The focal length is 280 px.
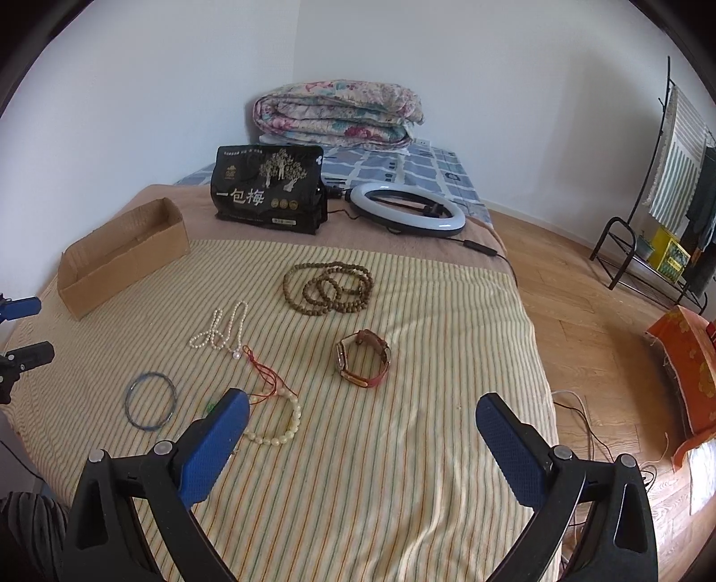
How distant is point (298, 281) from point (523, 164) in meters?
1.679

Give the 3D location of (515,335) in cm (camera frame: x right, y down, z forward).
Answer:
(21.6, 3.5, 33.8)

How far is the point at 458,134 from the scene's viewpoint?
4.272 feet

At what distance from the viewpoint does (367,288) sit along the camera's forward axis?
1.188 ft

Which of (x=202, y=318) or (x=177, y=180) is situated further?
(x=177, y=180)

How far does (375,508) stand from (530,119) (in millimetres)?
1859

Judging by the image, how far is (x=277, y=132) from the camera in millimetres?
1018

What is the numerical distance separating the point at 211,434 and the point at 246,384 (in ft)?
0.643

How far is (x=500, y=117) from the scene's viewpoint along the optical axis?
1.149m

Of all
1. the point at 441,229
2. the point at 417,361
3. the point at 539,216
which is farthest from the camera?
the point at 539,216

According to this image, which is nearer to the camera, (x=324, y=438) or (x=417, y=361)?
(x=324, y=438)

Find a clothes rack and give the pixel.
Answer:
[655,155]

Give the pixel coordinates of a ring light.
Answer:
(407,208)

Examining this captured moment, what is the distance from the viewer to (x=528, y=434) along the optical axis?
2.82 inches

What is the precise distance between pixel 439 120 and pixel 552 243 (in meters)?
1.020

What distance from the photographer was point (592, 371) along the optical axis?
70.9 cm

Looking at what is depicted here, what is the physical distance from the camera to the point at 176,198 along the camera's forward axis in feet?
1.846

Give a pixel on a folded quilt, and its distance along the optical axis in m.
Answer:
(338,114), 0.960 m

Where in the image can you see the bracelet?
[275, 423]

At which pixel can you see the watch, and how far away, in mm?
[363, 358], 293 mm

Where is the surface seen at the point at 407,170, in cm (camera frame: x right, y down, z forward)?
(16.9, -49.2, 87.3)

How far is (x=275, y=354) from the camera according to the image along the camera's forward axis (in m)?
0.287
